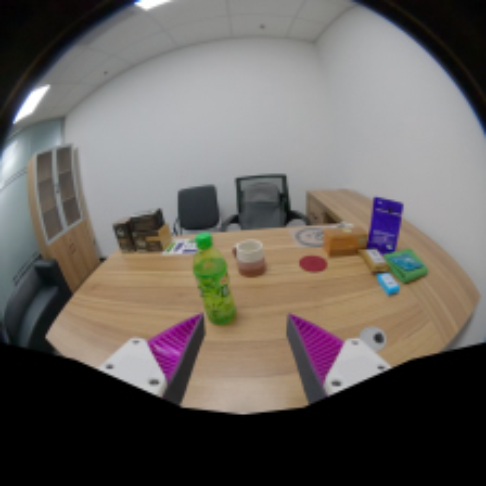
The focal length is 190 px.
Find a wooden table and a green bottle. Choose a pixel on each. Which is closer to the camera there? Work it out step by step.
Wooden table: at (131, 311), depth ≈ 42.6 cm
Green bottle: at (213, 287), depth ≈ 33.8 cm
Compare the depths: 33.8 < 42.6
Answer: green bottle
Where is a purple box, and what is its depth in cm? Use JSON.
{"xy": [385, 222], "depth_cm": 50.5}
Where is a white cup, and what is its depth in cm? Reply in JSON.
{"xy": [250, 257], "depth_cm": 50.6}
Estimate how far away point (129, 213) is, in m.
1.972
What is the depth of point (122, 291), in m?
0.502
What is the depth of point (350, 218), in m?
0.863
